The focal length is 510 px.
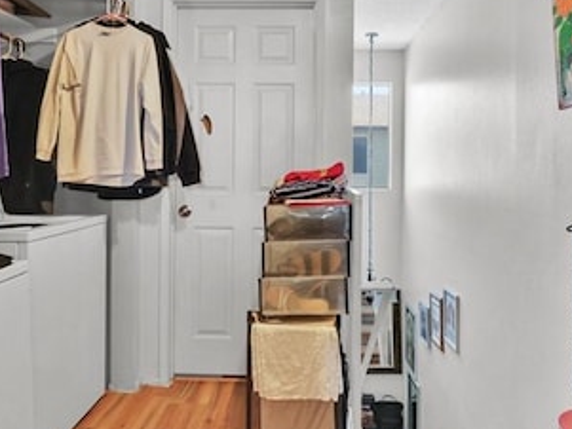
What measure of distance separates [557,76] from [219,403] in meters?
2.21

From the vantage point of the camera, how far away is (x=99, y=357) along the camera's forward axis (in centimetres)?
259

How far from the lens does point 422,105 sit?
4848mm

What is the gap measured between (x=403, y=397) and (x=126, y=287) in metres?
3.84

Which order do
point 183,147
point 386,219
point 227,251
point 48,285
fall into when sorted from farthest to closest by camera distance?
point 386,219 > point 227,251 > point 183,147 > point 48,285

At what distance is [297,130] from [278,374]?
1437mm

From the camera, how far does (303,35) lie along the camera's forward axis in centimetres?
283

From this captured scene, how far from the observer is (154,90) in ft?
7.43

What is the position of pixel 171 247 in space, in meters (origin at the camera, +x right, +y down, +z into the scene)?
(-0.64, 0.17, 2.93)

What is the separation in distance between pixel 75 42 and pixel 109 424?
1.73m

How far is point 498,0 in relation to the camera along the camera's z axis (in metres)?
2.84

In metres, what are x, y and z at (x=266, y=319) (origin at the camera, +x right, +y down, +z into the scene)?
(-0.07, 0.39, 1.98)

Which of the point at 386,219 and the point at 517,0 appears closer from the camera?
the point at 517,0

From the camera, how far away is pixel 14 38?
2.46 metres

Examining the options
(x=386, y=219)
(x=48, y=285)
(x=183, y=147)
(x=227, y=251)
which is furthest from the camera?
(x=386, y=219)

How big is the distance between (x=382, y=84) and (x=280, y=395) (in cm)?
473

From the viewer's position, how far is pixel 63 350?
2.19 meters

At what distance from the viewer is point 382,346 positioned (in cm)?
591

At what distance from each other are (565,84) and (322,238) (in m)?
1.22

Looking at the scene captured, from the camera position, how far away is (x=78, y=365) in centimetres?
234

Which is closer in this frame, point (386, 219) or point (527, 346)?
point (527, 346)

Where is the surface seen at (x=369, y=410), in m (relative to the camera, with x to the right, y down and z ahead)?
(0.89, 2.05, 5.66)

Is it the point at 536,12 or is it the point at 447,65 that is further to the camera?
the point at 447,65
